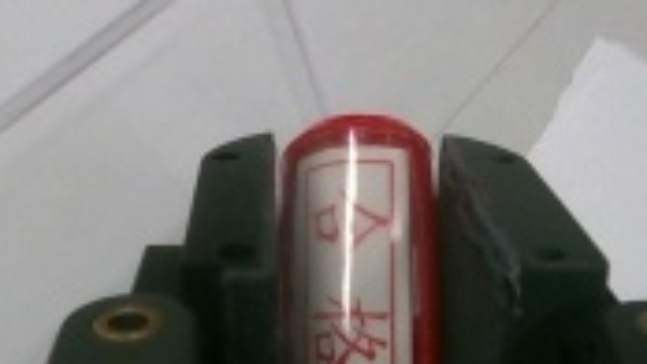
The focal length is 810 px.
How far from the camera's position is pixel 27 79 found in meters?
0.279

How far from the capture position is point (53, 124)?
269 millimetres

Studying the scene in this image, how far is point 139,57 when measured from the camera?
284 mm

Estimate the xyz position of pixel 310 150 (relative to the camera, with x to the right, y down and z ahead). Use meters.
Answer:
(-0.002, -0.004, 0.112)

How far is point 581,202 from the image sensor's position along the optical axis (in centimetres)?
25.3

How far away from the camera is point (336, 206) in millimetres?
107

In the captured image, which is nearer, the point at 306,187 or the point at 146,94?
the point at 306,187

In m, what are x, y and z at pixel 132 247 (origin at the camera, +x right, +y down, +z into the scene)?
(-0.058, 0.020, 0.243)

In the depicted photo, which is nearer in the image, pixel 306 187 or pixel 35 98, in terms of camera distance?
pixel 306 187

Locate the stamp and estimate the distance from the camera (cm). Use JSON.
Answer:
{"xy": [358, 291], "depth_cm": 10.4}

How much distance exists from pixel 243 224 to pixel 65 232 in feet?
0.556

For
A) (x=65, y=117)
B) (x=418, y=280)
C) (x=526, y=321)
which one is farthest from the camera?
(x=65, y=117)

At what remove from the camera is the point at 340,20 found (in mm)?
293

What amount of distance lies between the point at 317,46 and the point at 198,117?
49 mm

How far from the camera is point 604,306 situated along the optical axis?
0.084 metres

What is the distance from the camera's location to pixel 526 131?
26.7cm

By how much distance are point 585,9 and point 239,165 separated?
0.223 metres

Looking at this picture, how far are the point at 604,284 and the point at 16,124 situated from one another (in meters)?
0.228
